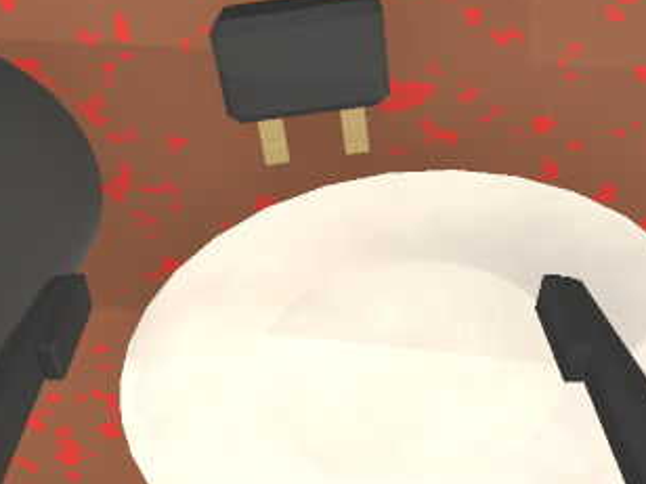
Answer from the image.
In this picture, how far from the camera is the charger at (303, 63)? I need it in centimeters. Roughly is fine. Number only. 16
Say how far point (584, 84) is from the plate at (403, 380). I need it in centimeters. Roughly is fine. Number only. 12
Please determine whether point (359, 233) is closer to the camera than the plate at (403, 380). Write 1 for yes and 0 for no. 1
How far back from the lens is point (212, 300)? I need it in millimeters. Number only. 208
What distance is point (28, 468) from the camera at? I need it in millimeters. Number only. 274
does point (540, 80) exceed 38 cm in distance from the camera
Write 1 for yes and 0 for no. 0
